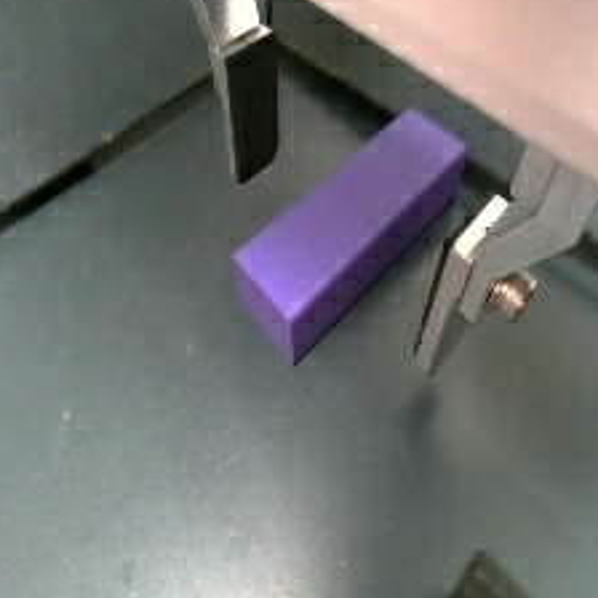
Prompt: The length of the block is what, in mm? Roughly is fine.
Response: 103 mm end to end.

